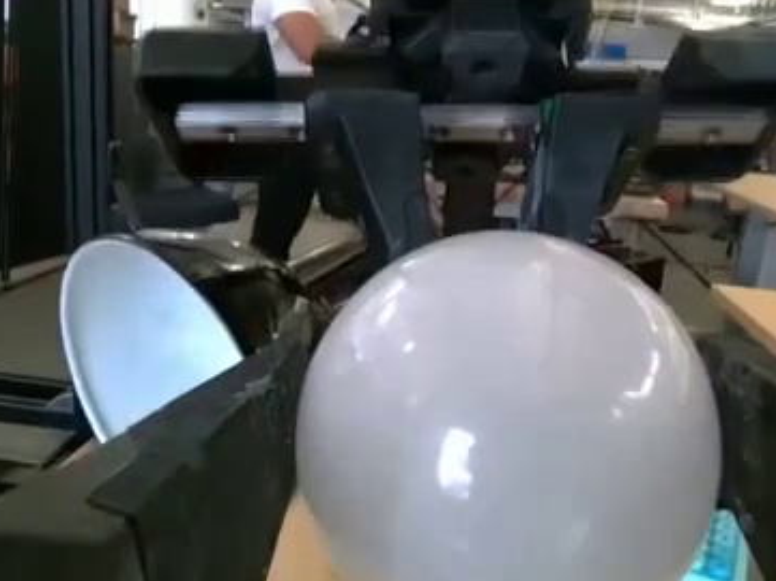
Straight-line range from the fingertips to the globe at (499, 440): 0.027 metres.
